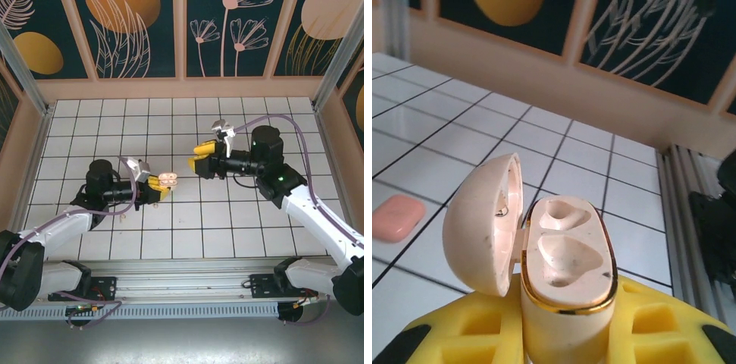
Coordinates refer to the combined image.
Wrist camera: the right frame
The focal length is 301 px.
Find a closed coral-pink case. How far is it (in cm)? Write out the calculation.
Location: (394, 217)
Endpoints: (380, 204), (410, 233)
Size in pixels = √((410 − 380)² + (233 − 204)²) = 42 px
Physical size ≈ 4.6 cm
Depth = focal length × physical size ÷ size in pixels = 301 × 4.6 ÷ 42 = 33.0 cm
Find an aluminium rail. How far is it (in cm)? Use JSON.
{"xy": [678, 227], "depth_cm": 46.6}
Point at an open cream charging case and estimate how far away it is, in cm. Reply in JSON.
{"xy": [568, 258], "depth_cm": 7.8}
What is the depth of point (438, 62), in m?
0.76
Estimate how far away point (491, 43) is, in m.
0.71
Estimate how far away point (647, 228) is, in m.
0.44
